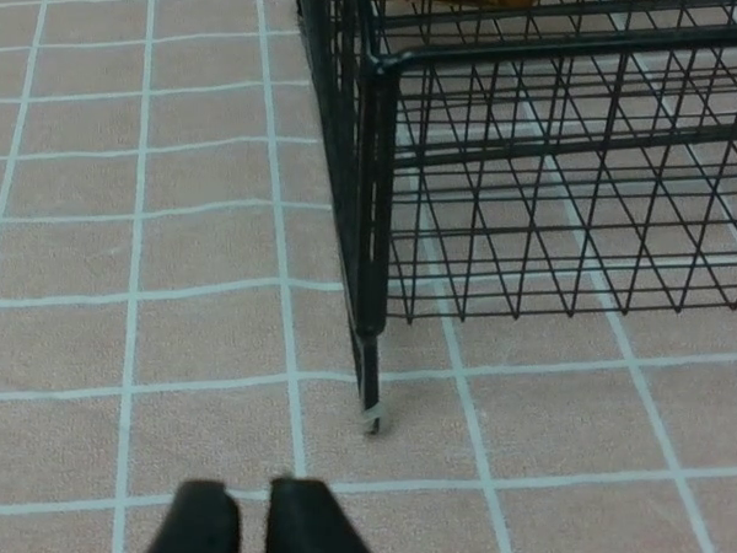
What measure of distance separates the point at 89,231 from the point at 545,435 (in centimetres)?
17.6

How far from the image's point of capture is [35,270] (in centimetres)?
37.6

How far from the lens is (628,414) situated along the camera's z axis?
33.5 cm

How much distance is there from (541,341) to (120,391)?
0.132 meters

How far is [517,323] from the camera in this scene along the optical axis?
1.184 feet

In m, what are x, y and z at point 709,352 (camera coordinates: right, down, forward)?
(0.103, 0.023, 0.355)

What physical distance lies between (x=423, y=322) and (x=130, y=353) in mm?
94

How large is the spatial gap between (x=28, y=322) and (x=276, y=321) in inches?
3.25

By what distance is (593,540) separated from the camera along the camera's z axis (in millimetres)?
302

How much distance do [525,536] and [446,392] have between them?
0.053 m

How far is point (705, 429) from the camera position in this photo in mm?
333

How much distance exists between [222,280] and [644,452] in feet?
0.473

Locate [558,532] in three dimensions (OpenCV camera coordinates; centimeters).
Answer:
(5.0, 6.8, 30.3)

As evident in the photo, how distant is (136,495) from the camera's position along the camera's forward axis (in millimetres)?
307

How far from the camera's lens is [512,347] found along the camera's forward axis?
1.160 feet

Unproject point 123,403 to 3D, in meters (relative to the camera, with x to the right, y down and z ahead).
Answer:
(-0.074, 0.039, 0.332)

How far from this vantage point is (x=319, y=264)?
38.4cm

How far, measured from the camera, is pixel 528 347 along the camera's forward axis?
0.354 meters
